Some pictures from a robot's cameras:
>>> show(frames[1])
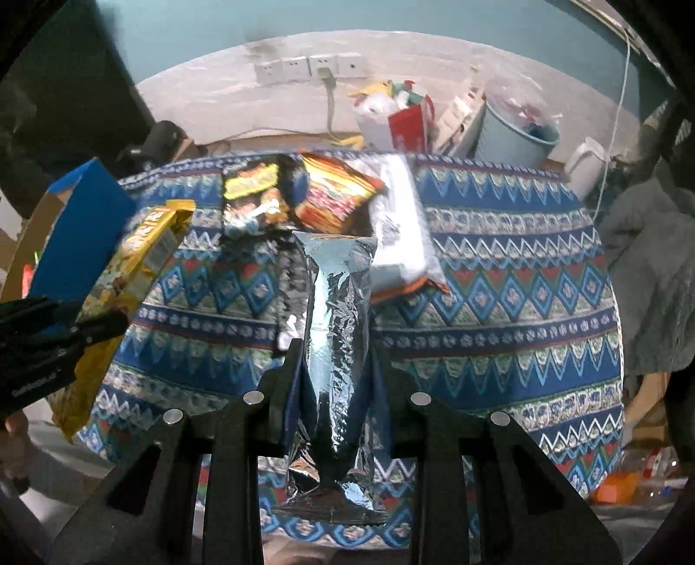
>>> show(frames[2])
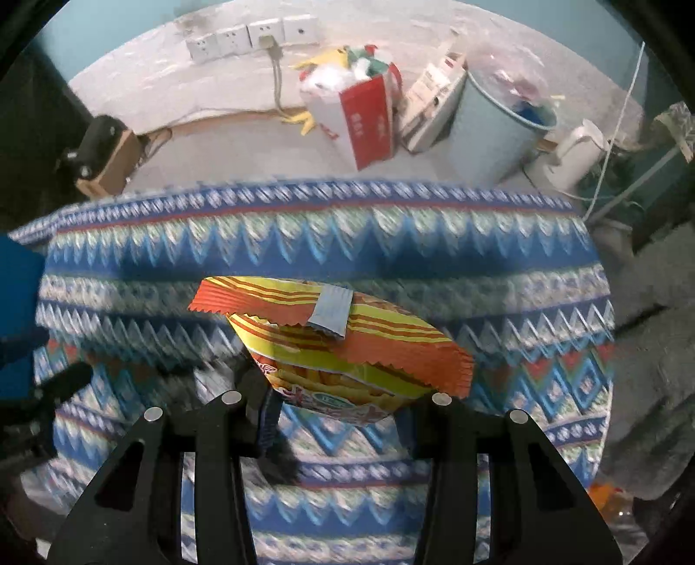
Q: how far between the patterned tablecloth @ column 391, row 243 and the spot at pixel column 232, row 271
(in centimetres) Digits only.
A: 11.6
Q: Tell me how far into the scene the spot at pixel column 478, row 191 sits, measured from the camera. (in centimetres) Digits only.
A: 18.0
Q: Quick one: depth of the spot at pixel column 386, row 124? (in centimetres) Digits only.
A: 51.5
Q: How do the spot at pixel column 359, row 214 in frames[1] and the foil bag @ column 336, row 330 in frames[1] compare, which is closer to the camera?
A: foil bag @ column 336, row 330 in frames[1]
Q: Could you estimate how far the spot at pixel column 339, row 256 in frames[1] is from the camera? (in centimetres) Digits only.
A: 12.9
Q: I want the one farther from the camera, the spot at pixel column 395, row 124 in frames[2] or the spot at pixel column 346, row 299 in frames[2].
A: spot at pixel column 395, row 124 in frames[2]
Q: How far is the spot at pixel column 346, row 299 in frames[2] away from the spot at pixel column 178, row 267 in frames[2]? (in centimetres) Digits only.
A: 16.8
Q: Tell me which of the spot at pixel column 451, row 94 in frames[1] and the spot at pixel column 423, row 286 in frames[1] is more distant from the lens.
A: spot at pixel column 451, row 94 in frames[1]
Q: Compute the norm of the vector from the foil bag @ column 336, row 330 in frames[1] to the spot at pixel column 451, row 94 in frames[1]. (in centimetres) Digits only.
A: 85.0
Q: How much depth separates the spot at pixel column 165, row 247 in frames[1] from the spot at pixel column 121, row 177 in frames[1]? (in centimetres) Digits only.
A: 50.8
